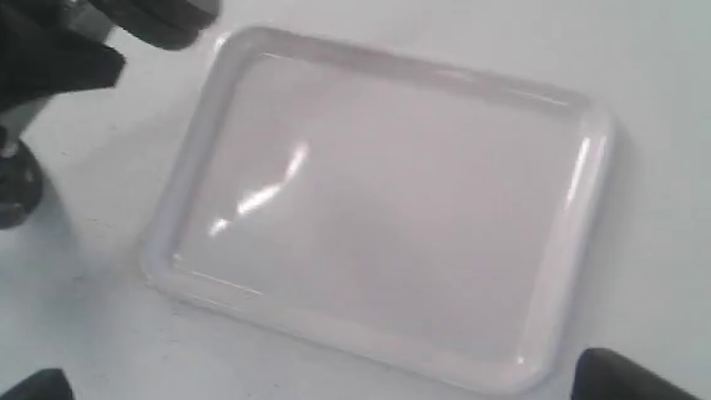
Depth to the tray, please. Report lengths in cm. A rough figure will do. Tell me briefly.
Roughly 39 centimeters from the viewpoint.
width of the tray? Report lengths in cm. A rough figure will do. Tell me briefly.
26 centimeters or so.
